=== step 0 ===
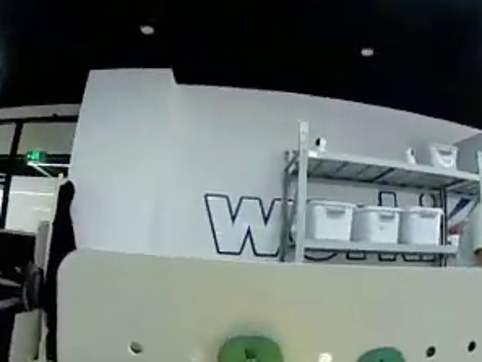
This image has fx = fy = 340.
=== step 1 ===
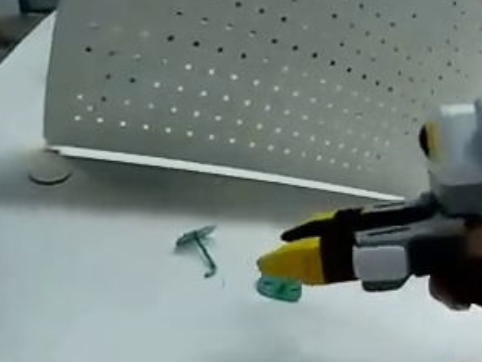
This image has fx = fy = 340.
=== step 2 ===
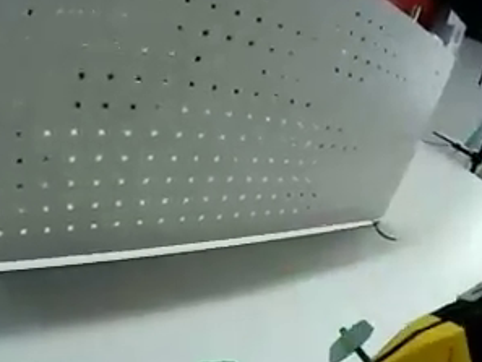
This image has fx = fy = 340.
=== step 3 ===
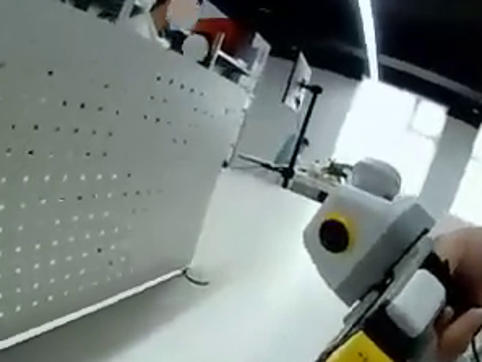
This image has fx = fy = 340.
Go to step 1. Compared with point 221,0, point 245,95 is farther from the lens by 0.08 m.
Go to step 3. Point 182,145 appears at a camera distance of 0.51 m.
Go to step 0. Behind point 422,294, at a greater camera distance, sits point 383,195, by 2.69 m.
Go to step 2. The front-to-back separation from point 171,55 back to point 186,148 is 0.06 m.
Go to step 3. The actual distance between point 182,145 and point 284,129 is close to 4.88 m.
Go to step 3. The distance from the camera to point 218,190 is 1.46 m.
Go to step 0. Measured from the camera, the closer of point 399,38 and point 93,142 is point 399,38.
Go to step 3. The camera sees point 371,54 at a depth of 4.29 m.
